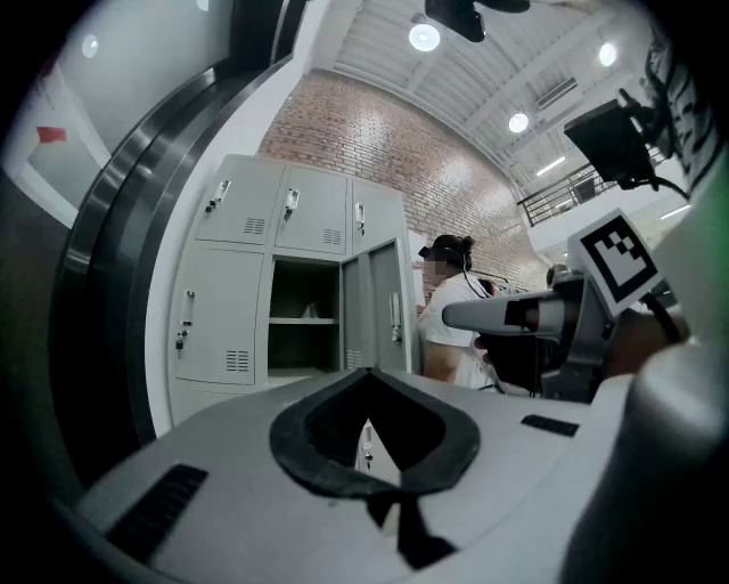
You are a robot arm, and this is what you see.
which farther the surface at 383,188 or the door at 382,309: surface at 383,188
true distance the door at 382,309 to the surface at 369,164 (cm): 156
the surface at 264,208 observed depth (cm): 54
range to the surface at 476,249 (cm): 193
